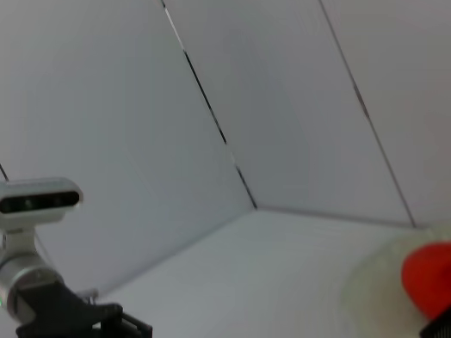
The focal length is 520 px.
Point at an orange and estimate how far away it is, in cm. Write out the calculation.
Position in the image: (430, 278)
Endpoints: (426, 244), (426, 316)
Size in the image = 316 - 244 = 72 px
Real size ≈ 6.4 cm
Depth = focal length × real size / size in the image = 520 × 6.4 / 72 = 46.2 cm
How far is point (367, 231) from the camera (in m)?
0.71
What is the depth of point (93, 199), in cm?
95.8
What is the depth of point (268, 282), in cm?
69.9
